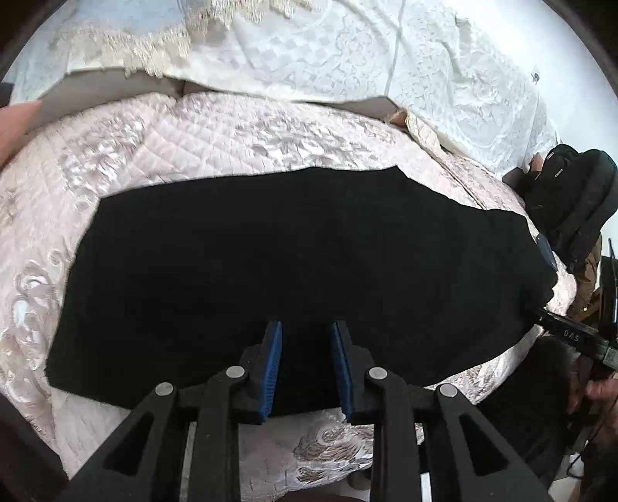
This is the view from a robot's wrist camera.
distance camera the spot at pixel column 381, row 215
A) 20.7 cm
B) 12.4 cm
A
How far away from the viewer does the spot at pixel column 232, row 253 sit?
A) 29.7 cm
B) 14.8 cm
B
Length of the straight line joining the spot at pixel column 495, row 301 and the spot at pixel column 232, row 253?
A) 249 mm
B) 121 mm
A
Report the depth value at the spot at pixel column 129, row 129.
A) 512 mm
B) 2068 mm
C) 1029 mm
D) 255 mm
D
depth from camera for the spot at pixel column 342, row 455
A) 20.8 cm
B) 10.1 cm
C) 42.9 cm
B
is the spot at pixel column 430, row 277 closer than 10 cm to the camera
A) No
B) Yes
A
